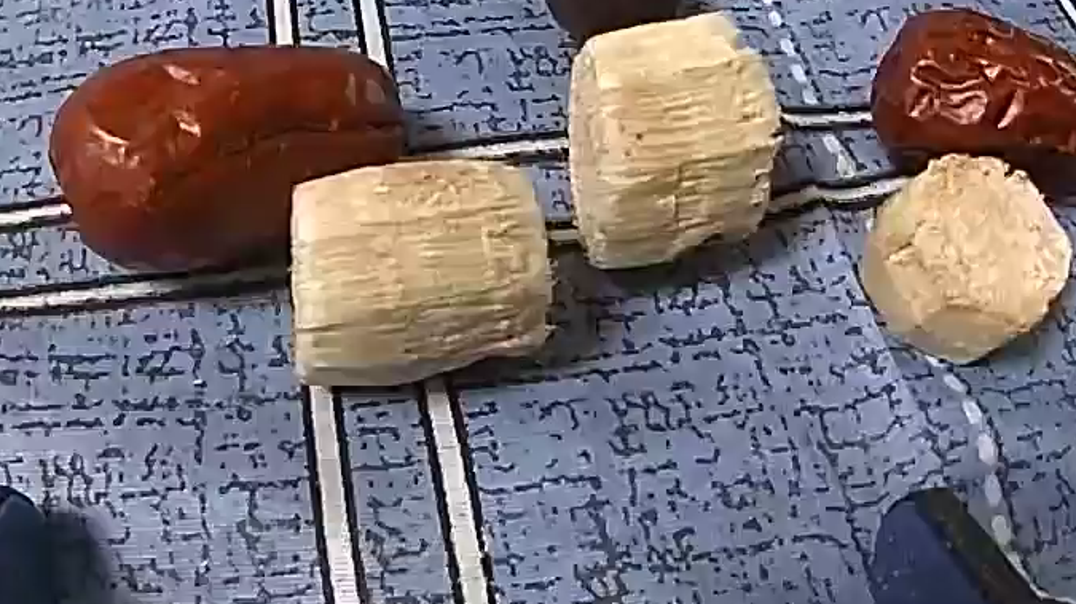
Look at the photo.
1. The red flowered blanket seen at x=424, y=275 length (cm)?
Not in view.
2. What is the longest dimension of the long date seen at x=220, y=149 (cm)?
4.8 cm.
